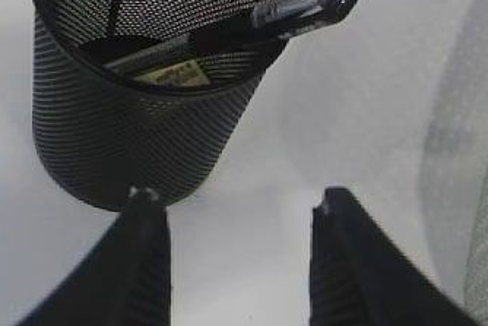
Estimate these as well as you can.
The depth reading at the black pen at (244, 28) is twenty-two centimetres.
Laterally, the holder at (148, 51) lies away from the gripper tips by three centimetres left.
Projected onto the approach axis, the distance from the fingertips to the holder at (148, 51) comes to fourteen centimetres.
